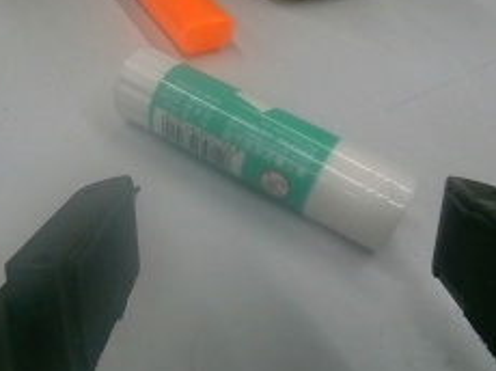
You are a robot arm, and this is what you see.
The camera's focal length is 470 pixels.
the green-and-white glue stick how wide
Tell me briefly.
Around 0.025 m, I'd say.
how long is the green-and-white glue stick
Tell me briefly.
I make the green-and-white glue stick about 0.096 m.
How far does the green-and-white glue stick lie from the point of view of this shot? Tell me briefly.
0.136 m or so.
